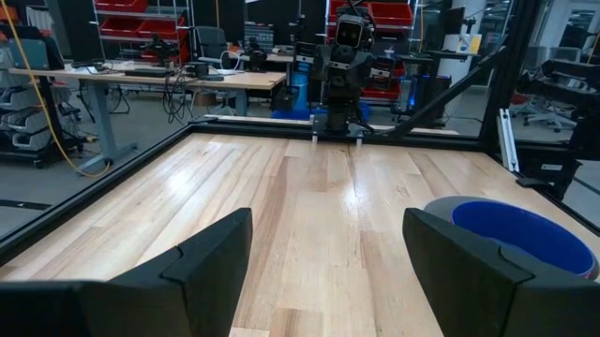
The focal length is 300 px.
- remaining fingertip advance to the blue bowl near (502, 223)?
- about 8.5 inches
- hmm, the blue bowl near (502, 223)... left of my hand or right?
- right
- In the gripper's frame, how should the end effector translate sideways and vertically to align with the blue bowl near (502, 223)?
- right by 8.8 inches, down by 4.8 inches
